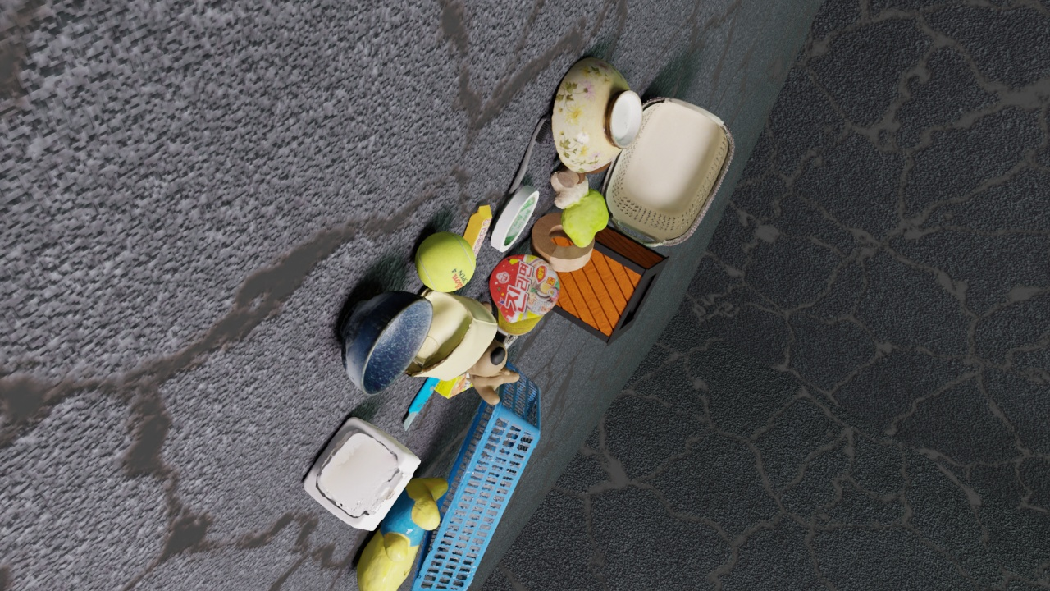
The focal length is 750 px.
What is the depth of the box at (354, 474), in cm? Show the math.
Edges: (388, 434), (332, 514)
True size ≈ 11.2 cm
Size in pixels = sqrt((388 - 332)^2 + (514 - 434)^2) = 98 px
Distance from the camera = focal length * true size / size in pixels = 750 * 11.2 / 98 = 85.7 cm
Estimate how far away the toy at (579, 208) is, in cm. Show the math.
Edges: (567, 169), (585, 247)
True size ≈ 11.6 cm
Size in pixels = sqrt((585 - 567)^2 + (247 - 169)^2) = 80 px
Distance from the camera = focal length * true size / size in pixels = 750 * 11.6 / 80 = 108.8 cm
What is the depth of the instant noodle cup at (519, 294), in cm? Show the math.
Edges: (523, 254), (523, 334)
True size ≈ 11.9 cm
Size in pixels = 334 - 254 = 80 px
Distance from the camera = focal length * true size / size in pixels = 750 * 11.9 / 80 = 111.6 cm
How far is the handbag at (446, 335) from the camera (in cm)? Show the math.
Edges: (462, 295), (444, 380)
True size ≈ 10.5 cm
Size in pixels = sqrt((462 - 444)^2 + (380 - 295)^2) = 87 px
Distance from the camera = focal length * true size / size in pixels = 750 * 10.5 / 87 = 90.5 cm
